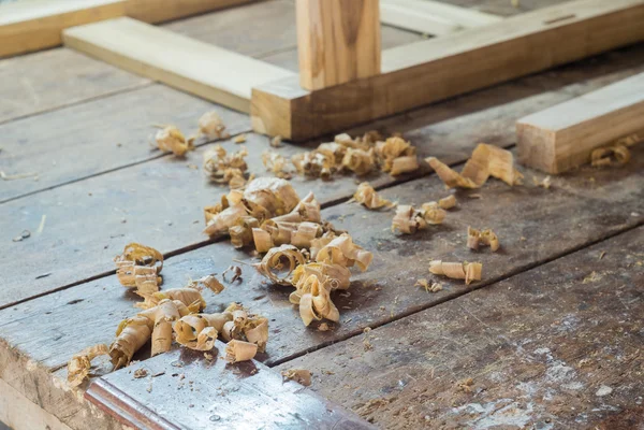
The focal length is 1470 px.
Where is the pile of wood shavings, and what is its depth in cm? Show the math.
Location: (357, 156)
Endpoints: (291, 160), (414, 153)
Size in the image = sqrt((414 - 291)^2 + (160 - 153)^2) = 123 px
Real size: about 12.3 cm
Distance = focal length * real size / size in the image = 1470 * 12.3 / 123 = 147.0 cm
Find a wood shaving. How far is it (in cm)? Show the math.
Location: (479, 168)
Endpoints: (436, 172), (513, 165)
Size in the image = sqrt((513 - 436)^2 + (172 - 165)^2) = 77 px
Real size: about 7.5 cm
Distance = focal length * real size / size in the image = 1470 * 7.5 / 77 = 143.2 cm
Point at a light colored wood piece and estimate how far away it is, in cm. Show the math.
Location: (175, 60)
Endpoints: (66, 30), (293, 75)
Size in the image = sqrt((293 - 66)^2 + (75 - 30)^2) = 231 px
Real size: about 27.4 cm
Distance = focal length * real size / size in the image = 1470 * 27.4 / 231 = 174.4 cm
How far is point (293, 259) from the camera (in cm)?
126.2
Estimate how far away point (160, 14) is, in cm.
198.5
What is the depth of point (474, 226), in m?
1.333
